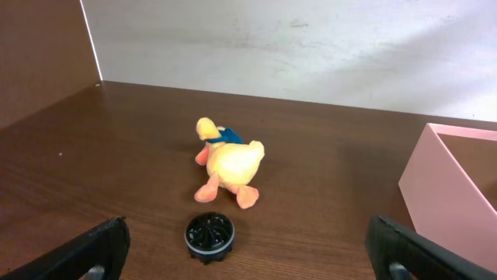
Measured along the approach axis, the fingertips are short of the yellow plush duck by 0.209 m.
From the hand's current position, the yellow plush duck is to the left.
